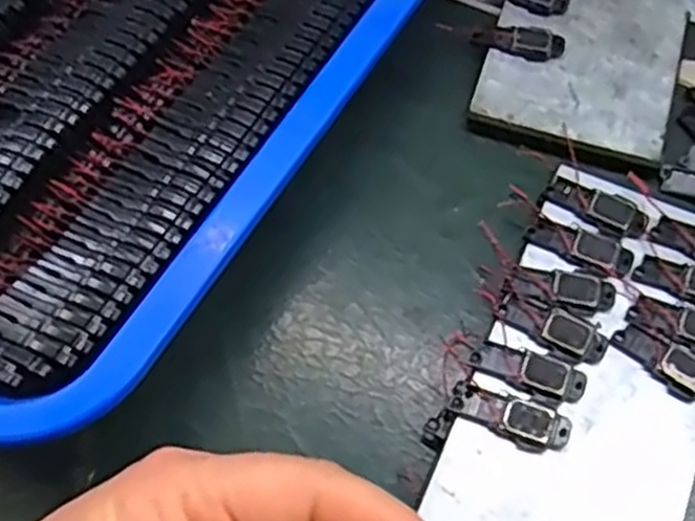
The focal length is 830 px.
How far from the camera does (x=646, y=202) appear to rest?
0.306 meters

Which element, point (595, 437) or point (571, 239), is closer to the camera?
point (595, 437)

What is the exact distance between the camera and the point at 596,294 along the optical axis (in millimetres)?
290

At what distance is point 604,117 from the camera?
33.9 cm

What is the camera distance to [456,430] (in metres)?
0.273

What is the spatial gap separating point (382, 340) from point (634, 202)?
108 millimetres

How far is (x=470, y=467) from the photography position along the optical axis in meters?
0.267

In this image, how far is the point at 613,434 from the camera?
0.270 m

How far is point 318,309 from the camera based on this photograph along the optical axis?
0.309m

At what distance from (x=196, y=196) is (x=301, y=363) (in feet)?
0.228

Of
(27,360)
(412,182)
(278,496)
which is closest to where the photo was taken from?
(278,496)

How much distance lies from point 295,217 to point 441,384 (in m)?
0.088

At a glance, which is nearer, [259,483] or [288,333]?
[259,483]

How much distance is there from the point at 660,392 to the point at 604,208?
0.072 m

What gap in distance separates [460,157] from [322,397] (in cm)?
11.6

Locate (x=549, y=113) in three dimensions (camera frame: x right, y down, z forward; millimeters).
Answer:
(84, -61, 339)

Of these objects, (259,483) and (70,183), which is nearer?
(259,483)

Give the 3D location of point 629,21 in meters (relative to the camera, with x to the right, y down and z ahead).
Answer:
(0.125, -0.106, 0.362)

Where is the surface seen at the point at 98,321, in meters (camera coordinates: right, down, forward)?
(-0.080, 0.020, 0.274)

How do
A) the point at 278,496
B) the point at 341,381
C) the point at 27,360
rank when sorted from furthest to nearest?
the point at 341,381 > the point at 27,360 > the point at 278,496

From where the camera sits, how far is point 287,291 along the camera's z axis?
31.3 cm

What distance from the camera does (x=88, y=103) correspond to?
0.316 metres

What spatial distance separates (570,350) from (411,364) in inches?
2.25
